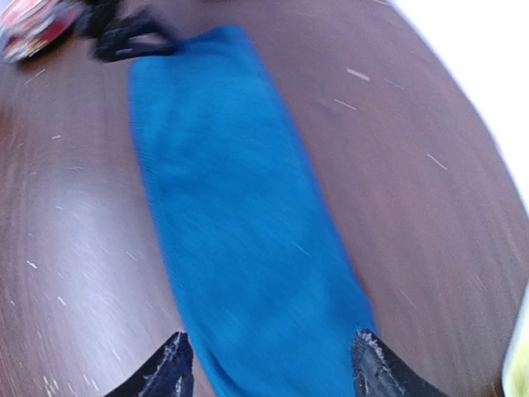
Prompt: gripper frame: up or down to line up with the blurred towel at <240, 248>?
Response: down

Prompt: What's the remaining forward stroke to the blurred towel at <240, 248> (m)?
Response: approximately 0.131m

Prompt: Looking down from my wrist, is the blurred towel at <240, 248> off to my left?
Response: yes

